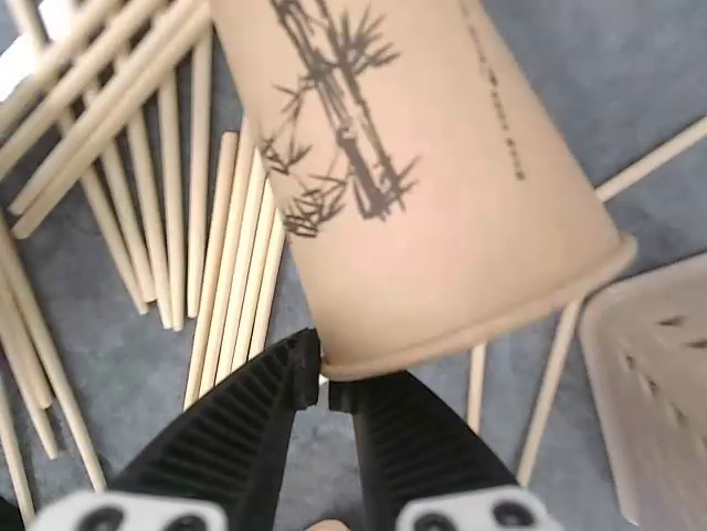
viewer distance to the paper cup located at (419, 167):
9.7 cm
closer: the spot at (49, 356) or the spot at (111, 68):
The spot at (111, 68)
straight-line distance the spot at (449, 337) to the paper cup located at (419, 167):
3.4 cm
